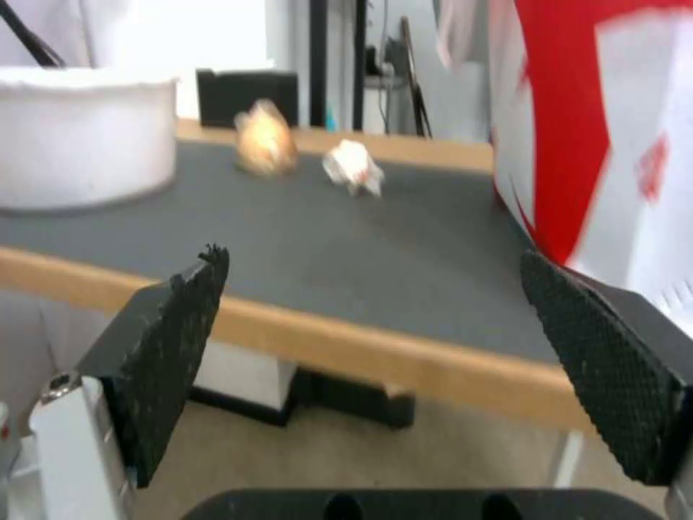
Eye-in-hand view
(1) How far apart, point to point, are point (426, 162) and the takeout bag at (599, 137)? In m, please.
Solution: 0.437
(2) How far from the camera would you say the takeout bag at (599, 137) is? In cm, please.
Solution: 18.6
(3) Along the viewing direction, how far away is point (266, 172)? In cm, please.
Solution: 47.7
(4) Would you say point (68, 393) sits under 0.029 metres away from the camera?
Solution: nope
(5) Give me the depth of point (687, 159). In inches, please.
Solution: 6.6
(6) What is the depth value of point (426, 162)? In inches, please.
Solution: 24.2
